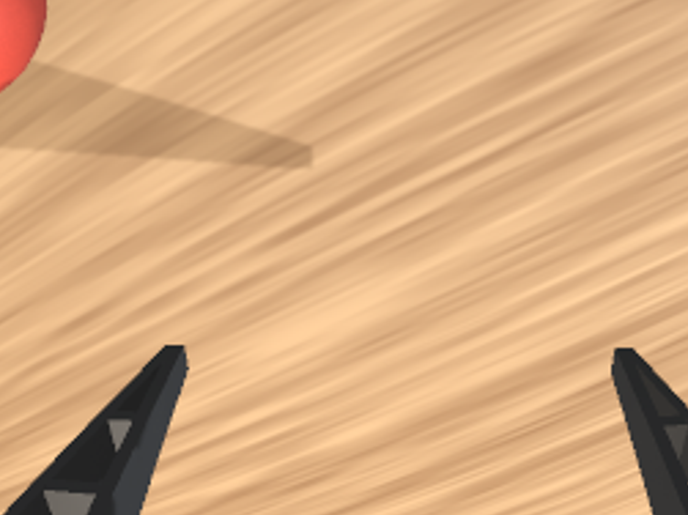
[INFO] point (195, 72) vs point (338, 467) nearer: point (195, 72)
[INFO] point (404, 195) distance from viewpoint: 259 millimeters
[INFO] point (379, 442) distance from lens: 317 millimeters
[INFO] point (563, 141) depth: 245 millimeters
[INFO] point (174, 78) or point (289, 431) in front: point (174, 78)
